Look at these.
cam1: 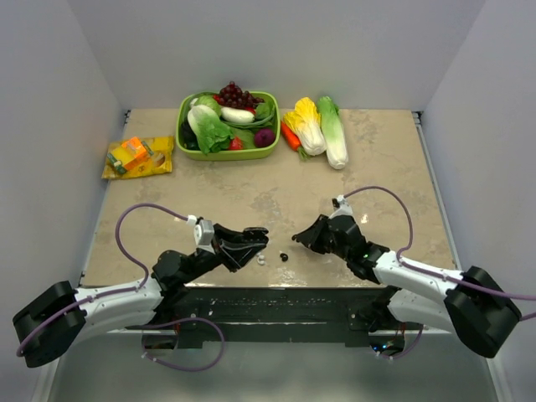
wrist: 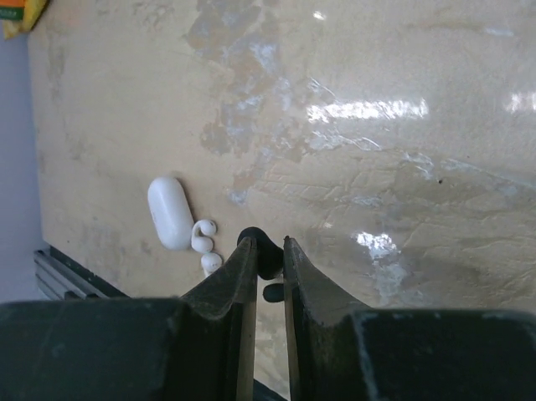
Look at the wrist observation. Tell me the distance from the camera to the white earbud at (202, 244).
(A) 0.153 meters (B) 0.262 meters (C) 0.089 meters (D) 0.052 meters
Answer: B
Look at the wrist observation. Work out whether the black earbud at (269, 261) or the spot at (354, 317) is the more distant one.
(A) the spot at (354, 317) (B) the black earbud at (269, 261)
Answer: B
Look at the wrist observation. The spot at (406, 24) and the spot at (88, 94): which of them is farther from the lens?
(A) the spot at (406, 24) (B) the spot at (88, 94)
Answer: B
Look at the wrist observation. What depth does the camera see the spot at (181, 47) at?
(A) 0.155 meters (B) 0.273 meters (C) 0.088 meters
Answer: B
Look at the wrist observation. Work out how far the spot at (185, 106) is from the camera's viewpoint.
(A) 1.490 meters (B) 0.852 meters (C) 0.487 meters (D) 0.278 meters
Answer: D
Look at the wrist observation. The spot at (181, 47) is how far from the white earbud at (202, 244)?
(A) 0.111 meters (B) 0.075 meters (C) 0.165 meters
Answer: C
